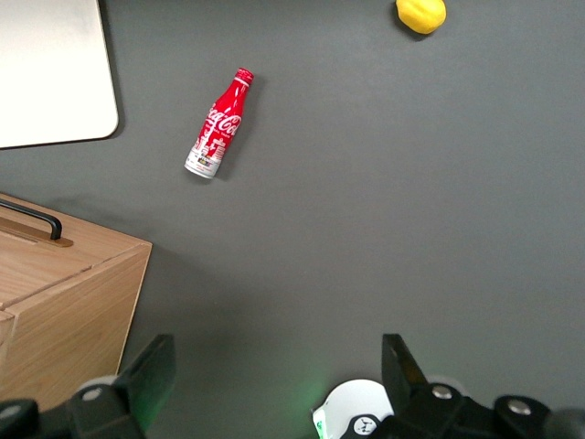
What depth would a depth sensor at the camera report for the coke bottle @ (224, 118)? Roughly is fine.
57 cm

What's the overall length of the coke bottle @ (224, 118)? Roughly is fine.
19 cm

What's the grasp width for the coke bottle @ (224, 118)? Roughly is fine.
5 cm

